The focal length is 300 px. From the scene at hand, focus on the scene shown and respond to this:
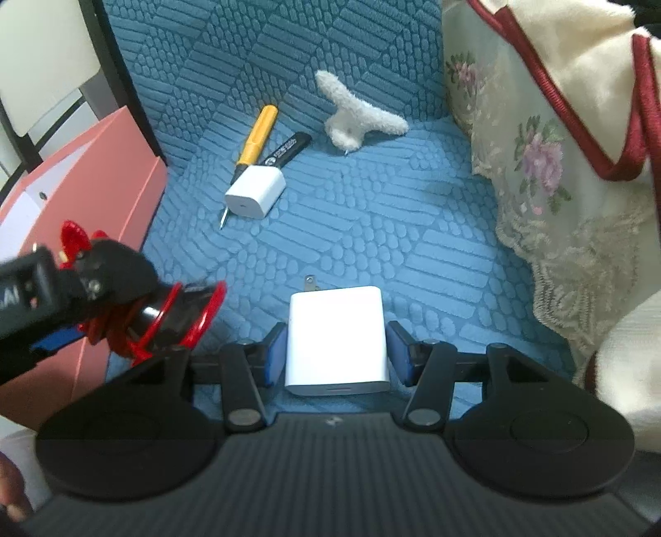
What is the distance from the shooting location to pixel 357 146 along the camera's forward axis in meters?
0.269

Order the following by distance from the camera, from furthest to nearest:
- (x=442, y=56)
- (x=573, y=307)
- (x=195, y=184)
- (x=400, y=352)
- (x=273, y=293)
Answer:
1. (x=195, y=184)
2. (x=442, y=56)
3. (x=273, y=293)
4. (x=573, y=307)
5. (x=400, y=352)

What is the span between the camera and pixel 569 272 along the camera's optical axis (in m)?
0.128

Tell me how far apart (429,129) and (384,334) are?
237mm

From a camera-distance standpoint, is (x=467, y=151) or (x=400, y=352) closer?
(x=400, y=352)

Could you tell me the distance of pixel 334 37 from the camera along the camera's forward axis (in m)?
0.230

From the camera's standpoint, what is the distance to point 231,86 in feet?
0.875

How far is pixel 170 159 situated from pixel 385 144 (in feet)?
0.800

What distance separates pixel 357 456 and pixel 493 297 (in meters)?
0.148

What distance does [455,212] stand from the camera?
0.209m

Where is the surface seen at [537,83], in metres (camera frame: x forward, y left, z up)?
(0.122, -0.116, 0.101)

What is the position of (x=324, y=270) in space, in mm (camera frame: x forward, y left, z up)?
(196, 7, -7)

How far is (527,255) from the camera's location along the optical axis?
160mm

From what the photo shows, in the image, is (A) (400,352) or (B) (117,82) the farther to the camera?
(B) (117,82)

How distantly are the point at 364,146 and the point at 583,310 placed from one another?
234 mm

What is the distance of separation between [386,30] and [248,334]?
11.31 inches

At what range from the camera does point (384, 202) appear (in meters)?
0.226

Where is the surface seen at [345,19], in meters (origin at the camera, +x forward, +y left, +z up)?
(0.215, -0.008, 0.225)

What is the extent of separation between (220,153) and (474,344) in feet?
0.982

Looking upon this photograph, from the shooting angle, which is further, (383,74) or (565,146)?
(383,74)

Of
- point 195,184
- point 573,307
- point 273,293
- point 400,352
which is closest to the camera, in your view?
point 400,352

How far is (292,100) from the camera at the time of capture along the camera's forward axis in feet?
0.914

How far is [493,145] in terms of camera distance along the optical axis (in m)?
0.199
